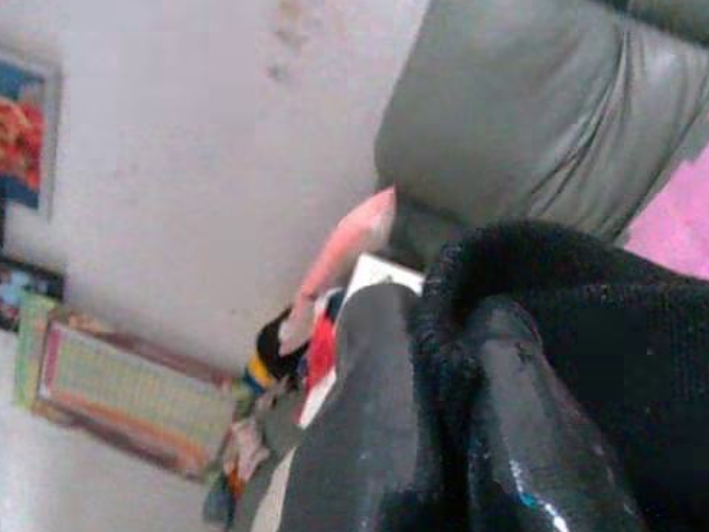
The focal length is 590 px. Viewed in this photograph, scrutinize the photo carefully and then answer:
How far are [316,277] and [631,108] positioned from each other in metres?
0.684

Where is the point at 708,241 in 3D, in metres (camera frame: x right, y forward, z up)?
(0.469, 0.743, 0.033)

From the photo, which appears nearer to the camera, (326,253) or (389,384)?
(389,384)

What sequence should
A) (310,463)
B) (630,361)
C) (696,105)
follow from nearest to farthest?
(310,463) → (630,361) → (696,105)

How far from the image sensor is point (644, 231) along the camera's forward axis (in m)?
0.910

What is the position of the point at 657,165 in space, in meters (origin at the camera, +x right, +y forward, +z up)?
(0.532, 0.992, 0.178)

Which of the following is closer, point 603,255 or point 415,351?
point 415,351

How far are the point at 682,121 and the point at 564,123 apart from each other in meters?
0.200

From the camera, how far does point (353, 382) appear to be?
0.217ft

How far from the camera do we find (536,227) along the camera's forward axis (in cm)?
9.6

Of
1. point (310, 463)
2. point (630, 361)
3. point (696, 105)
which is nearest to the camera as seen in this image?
point (310, 463)

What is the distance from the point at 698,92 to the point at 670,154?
0.111 metres

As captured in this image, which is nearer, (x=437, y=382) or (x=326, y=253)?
(x=437, y=382)

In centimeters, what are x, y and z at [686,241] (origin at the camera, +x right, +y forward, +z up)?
(46.7, 79.0, 3.5)

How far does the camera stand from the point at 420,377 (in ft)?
0.216

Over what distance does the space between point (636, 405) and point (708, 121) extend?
0.984 meters

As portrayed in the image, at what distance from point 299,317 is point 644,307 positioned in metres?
1.181

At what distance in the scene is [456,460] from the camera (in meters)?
0.063

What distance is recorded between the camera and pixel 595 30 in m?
1.038

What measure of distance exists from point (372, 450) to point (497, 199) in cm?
114.2

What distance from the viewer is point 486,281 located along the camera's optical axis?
0.298ft

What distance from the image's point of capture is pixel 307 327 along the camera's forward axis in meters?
1.271

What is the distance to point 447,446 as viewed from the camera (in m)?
0.063
